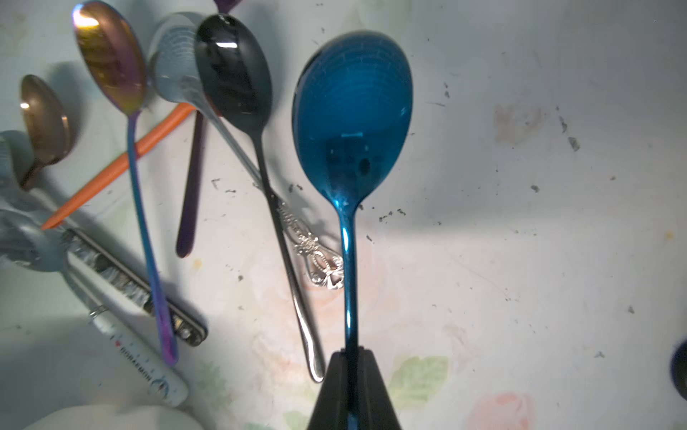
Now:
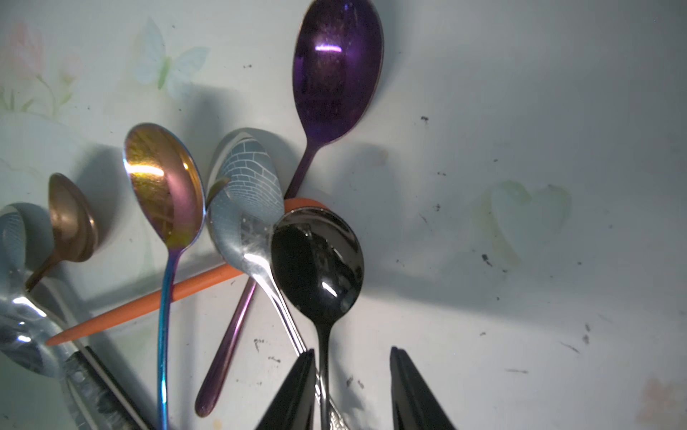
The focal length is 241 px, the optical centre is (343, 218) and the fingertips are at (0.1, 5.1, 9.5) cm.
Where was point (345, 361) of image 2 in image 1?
[285, 172]
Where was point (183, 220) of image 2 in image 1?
[131, 76]
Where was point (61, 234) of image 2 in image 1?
[38, 129]
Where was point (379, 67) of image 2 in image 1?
out of view
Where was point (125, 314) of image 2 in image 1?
[100, 182]
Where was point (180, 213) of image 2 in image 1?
[126, 68]
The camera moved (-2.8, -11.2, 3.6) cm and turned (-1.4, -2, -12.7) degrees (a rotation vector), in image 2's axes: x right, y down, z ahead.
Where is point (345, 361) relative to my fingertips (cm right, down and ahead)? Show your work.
Match in image 1: (285, 172)
Lens distortion: small
With the camera's turn undone = (285, 172) rotated by (1.4, 2, 12.7) degrees = (306, 156)
Disparity in y = 156 - 361 = -205 px
Pixels from centre = 156 - 218 = -62 px
Depth = (focal length * move down - pixels from centre * move ahead) / disparity = (241 * (-11.2) - (-62) * 3.6) / (-205) = (-2699.2 - (-223.2)) / (-205) = -2476 / (-205) = 12.1 cm
Right of the camera ~ 0.1 cm
Down from the camera ~ 6.7 cm
Offset = (right, down, depth) - fingertips = (0.1, 6.7, 12.1) - (0.1, 5.1, 9.5) = (0.0, 1.6, 2.6) cm
Would the fingertips close on that exact spot? no
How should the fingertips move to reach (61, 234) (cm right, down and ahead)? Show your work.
Match in image 1: (38, 129)
Lens distortion: small
With the camera's turn undone = (38, 129) rotated by (1.4, 2, 12.7) degrees = (82, 64)
Disparity in y = 64 - 234 = -170 px
Pixels from centre = 64 - 218 = -154 px
Depth = (focal length * move down - pixels from centre * move ahead) / disparity = (241 * (-11.2) - (-154) * 3.6) / (-170) = (-2699.2 - (-554.4)) / (-170) = -2144.8 / (-170) = 12.6 cm
Right of the camera = (x - centre x) * depth / focal length = (61 - 343) * 12.6 / 241 = -14.7 cm
Down from the camera = (y - centre y) * depth / focal length = (234 - 218) * 12.6 / 241 = 0.8 cm
Offset = (right, down, depth) - fingertips = (-14.7, 0.8, 12.6) - (0.1, 5.1, 9.5) = (-14.8, -4.3, 3.1) cm
Would the fingertips close on that exact spot? no
